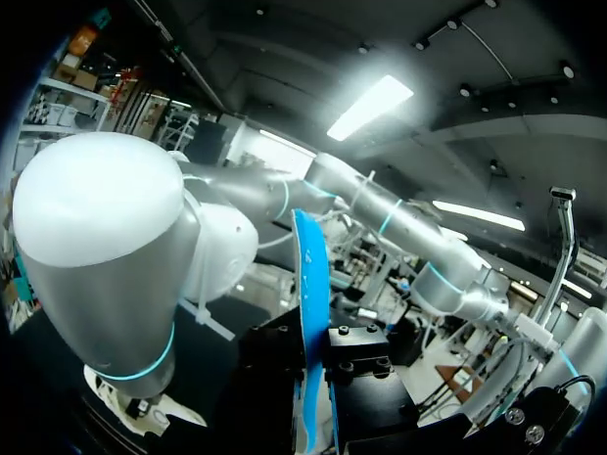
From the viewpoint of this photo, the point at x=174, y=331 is 45.9 cm away.
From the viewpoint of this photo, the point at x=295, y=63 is 232.8 cm away.
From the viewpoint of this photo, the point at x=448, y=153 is 253.2 cm away.
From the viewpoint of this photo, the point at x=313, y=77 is 256.1 cm away.
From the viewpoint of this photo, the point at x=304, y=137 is 463.3 cm away.
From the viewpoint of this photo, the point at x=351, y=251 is 380.1 cm away.
